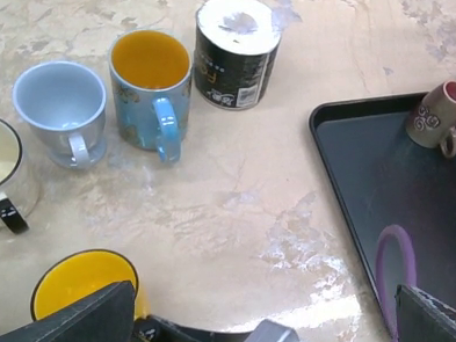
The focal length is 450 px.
Relative to the yellow mug, is the camera's pointing error a rightward one? yes
From the camera's perspective, should a hand pushing the yellow mug sideways toward the gripper start on its right or left side? left
